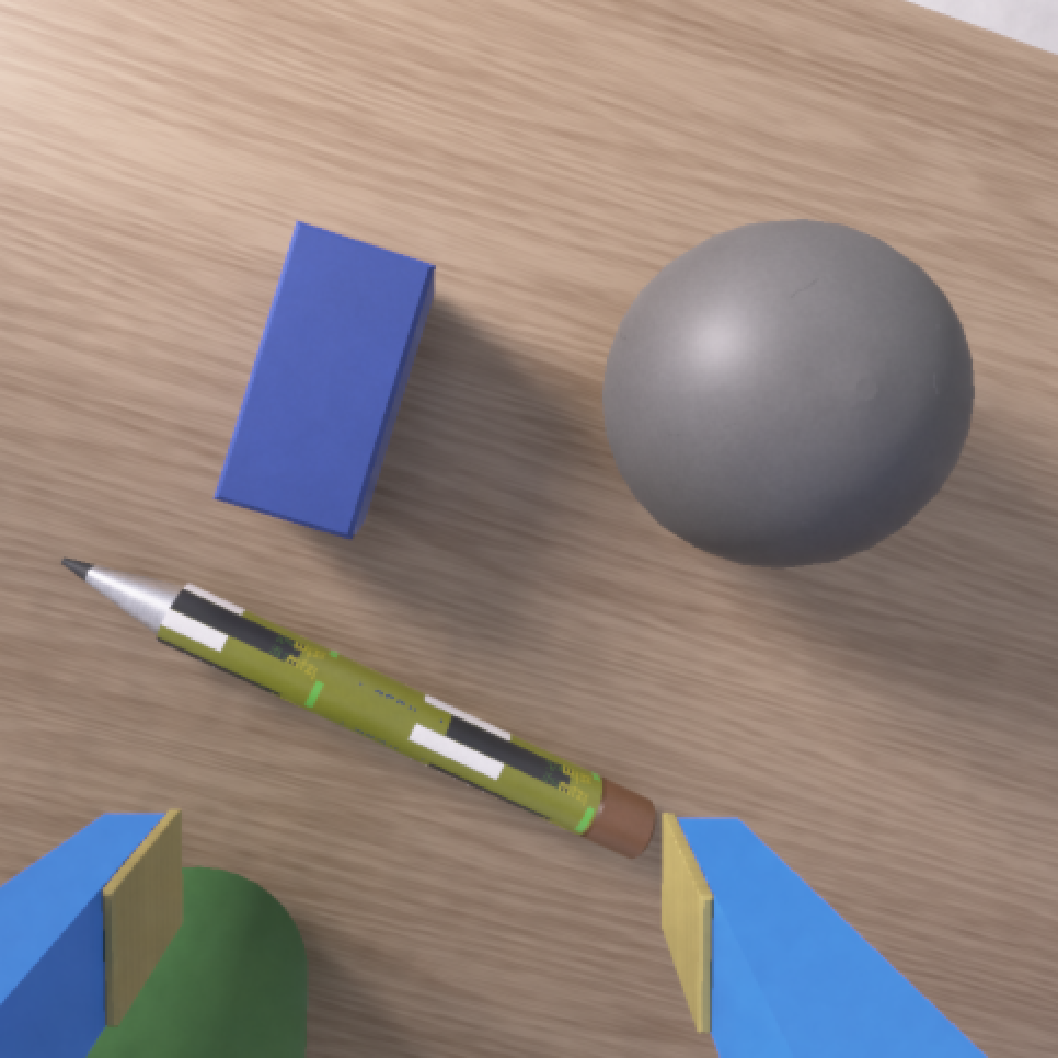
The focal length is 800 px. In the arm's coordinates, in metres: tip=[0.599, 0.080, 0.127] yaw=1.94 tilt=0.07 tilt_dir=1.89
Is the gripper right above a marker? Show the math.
Marker: pixel (380, 708)
Where the gripper would land: (425, 710)
Error right in the picture ≈ -0.010 m
Error up in the picture ≈ 0.002 m
Picture right, in the arm's axes = (cos(yaw), sin(yaw)) = (cos(1.94), sin(1.94)) = (-0.361, 0.933)
Picture up, in the arm's axes = (-sin(yaw), cos(yaw)) = (-0.933, -0.361)
Move = error right * picture right + error up * picture up = -0.010 * (-0.361, 0.933) + 0.002 * (-0.933, -0.361) = (0.002, -0.010) m
New position = tip + move = (0.599, 0.080) + (0.002, -0.010) = (0.601, 0.070) m
Distance to move = sqrt(0.002^2 + (-0.010)^2) = 0.010 m
Lined up (within 0.02 m)? 0.010 < 0.02, so yes
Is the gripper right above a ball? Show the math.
Ball: pixel (787, 393)
Where the gripper would land: (425, 710)
Error right in the picture ≈ 0.058 m
Error up in the picture ≈ 0.069 m
Picture right, in the arm's axes = (cos(yaw), sin(yaw)) = (cos(1.94), sin(1.94)) = (-0.361, 0.933)
Picture up, in the arm's axes = (-sin(yaw), cos(yaw)) = (-0.933, -0.361)
Move = error right * picture right + error up * picture up = 0.058 * (-0.361, 0.933) + 0.069 * (-0.933, -0.361) = (-0.085, 0.029) m
New position = tip + move = (0.599, 0.080) + (-0.085, 0.029) = (0.514, 0.109) m
Distance to move = sqrt((-0.085)^2 + 0.029^2) = 0.090 m
Lined up (within 0.02 m)? 0.090 >= 0.02, so no
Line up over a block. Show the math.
Block: pixel (327, 382)
Where the gripper would land: (425, 710)
Error right in the picture ≈ -0.018 m
Error up in the picture ≈ 0.072 m
Picture right, in the arm's axes = (cos(yaw), sin(yaw)) = (cos(1.94), sin(1.94)) = (-0.361, 0.933)
Picture up, in the arm's axes = (-sin(yaw), cos(yaw)) = (-0.933, -0.361)
Move = error right * picture right + error up * picture up = -0.018 * (-0.361, 0.933) + 0.072 * (-0.933, -0.361) = (-0.061, -0.043) m
New position = tip + move = (0.599, 0.080) + (-0.061, -0.043) = (0.538, 0.037) m
Distance to move = sqrt((-0.061)^2 + (-0.043)^2) = 0.075 m
Lined up before moving (within 0.02 m)? 0.075 >= 0.02, so no
